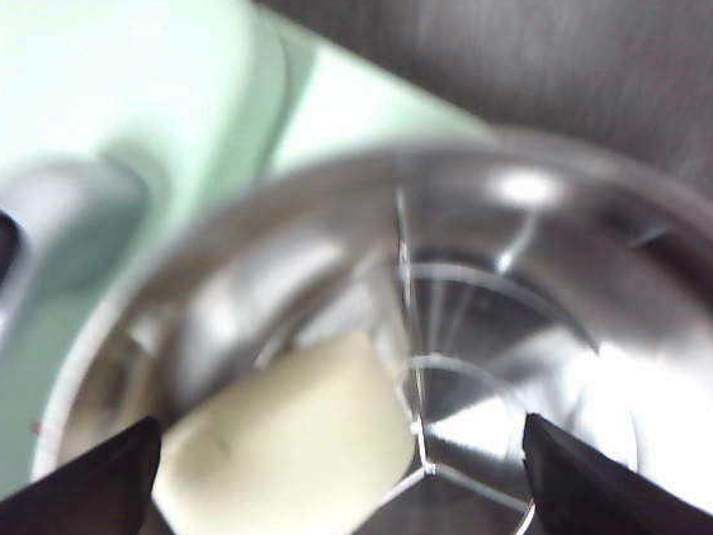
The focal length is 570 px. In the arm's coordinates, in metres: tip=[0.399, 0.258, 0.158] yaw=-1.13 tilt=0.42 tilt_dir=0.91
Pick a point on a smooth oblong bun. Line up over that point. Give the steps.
Smooth oblong bun: pixel (286, 459)
Where the gripper would land: (345, 434)
Offset right in the picture ≈ -0.011 m
Offset up in the picture ≈ -0.004 m
Picture right, in the arm's axes = (cos(yaw), sin(yaw)) = (cos(-1.13), sin(-1.13)) = (0.427, -0.904)
Picture up, in the arm's axes = (-sin(yaw), cos(yaw)) = (0.904, 0.427)
Move = offset right × picture right + offset up × picture up = -0.011 × (0.427, -0.904) + (-0.004) × (0.904, 0.427) = (-0.008, 0.008) m
Target = tip + move = (0.399, 0.258) + (-0.008, 0.008) = (0.391, 0.266) m
Length of the move = √((-0.008)² + 0.008²) = 0.011 m
Lined up to begin with (within 0.02 m)? 0.011 < 0.02, so yes
